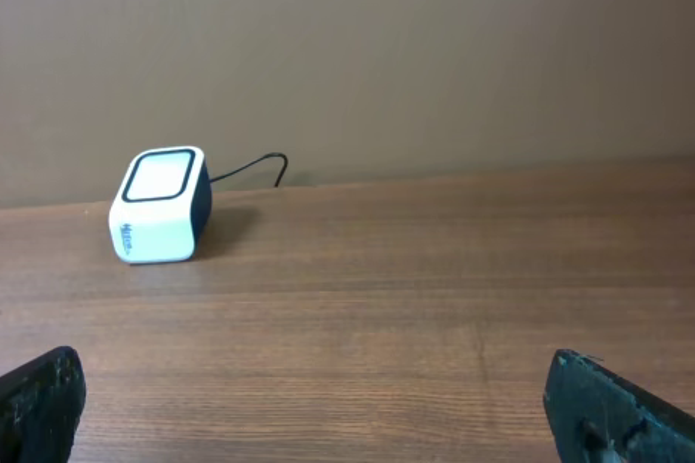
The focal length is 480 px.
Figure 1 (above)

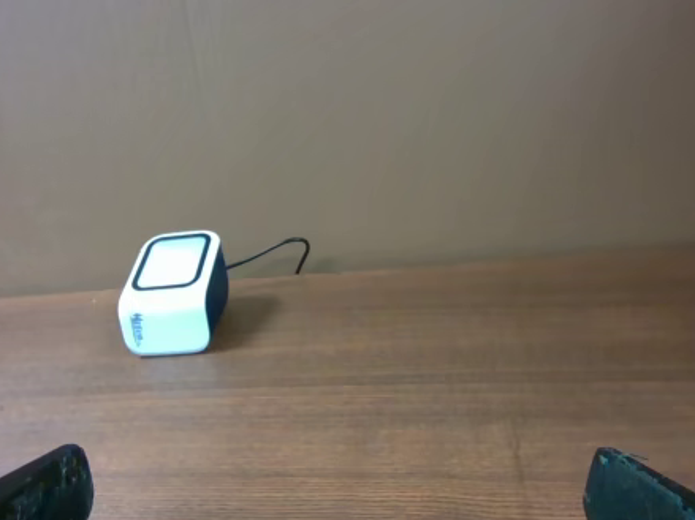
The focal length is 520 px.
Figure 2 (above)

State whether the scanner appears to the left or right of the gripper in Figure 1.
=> left
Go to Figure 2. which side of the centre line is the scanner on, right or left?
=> left
